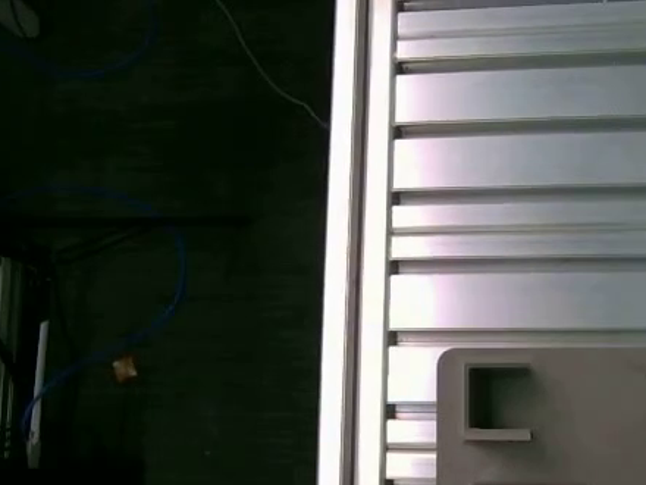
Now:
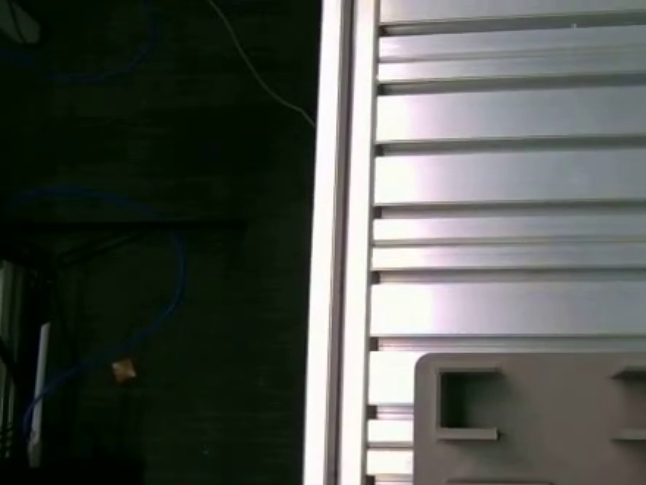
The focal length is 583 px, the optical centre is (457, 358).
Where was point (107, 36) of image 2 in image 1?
[108, 29]
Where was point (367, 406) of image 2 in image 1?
[386, 405]
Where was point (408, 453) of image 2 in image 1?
[431, 455]
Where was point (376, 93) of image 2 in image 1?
[395, 72]
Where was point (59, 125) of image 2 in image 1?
[59, 120]
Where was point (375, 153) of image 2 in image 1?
[393, 135]
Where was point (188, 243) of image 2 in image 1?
[190, 239]
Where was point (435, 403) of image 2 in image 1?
[463, 401]
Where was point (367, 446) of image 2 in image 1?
[386, 447]
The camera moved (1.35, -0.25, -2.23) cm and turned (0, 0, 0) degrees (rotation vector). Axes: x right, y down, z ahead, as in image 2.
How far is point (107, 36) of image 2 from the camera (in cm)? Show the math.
Same point in image 1: (108, 29)
Lens distortion: small
Corrected for the turn = (108, 29) rotated by (0, 0, 0) degrees = (108, 29)
Parallax in y = 29 - 36 = -7 px, too small to triangulate
Estimated depth ≈ 133.0 cm
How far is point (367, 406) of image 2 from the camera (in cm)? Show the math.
Same point in image 1: (386, 405)
Lens distortion: small
Corrected for the turn = (386, 405) rotated by (0, 0, 0) degrees = (386, 405)
Parallax in x = 386 - 367 = 19 px
Pixels from centre = 386 - 457 = -71 px
Depth = (focal length × move right - pixels from centre × move ahead) / parallax = (583 × 1.35 - (-71) × (-2.23)) / 19 = (787.05 - 158.33) / 19 = 628.72 / 19 = 33.1 cm
